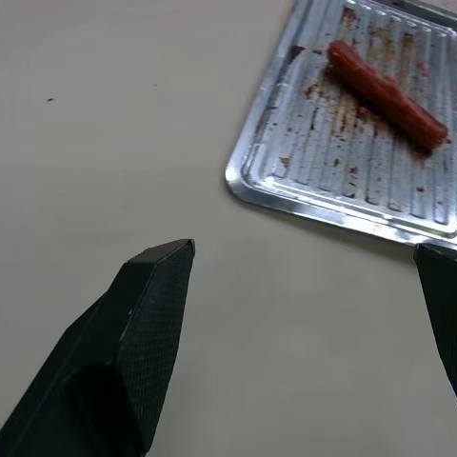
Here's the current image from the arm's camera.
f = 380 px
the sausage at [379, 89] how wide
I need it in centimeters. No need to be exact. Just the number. 2
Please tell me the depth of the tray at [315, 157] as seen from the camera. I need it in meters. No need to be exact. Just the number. 0.20
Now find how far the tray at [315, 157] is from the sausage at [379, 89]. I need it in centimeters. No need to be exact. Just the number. 6
